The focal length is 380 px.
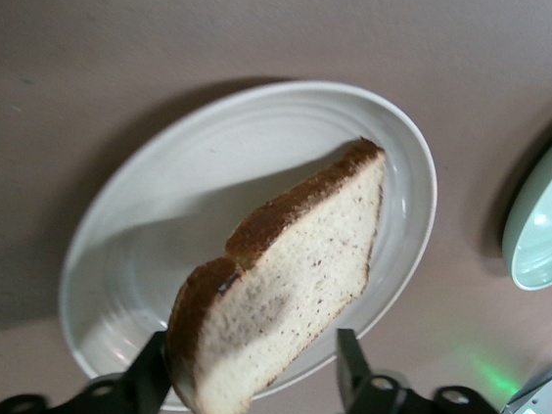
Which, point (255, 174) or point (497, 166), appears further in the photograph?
point (497, 166)

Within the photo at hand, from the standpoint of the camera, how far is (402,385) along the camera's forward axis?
0.11 metres

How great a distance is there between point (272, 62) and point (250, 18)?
2.0 cm

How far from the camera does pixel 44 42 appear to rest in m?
0.13

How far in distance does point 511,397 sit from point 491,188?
1.939 feet

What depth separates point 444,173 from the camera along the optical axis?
256 millimetres

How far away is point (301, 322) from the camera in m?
0.19

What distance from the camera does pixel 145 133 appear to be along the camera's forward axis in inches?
6.17

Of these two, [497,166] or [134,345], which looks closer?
[134,345]

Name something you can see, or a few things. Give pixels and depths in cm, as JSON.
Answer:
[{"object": "mint green plate", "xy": [550, 223], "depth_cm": 35.6}, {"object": "beige plate", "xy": [160, 218], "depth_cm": 16.7}, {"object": "toast slice", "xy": [288, 278], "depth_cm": 16.8}]

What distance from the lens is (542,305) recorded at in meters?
0.49

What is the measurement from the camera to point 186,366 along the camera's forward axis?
14.2 centimetres

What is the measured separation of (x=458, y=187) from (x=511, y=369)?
0.47m

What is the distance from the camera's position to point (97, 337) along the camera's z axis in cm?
17.8

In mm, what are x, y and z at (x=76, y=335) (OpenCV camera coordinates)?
(-86, 56, 165)

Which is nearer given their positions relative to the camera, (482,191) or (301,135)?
(301,135)

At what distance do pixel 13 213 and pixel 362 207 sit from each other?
0.508 ft

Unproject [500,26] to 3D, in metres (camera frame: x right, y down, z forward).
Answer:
(0.127, -0.102, 0.210)
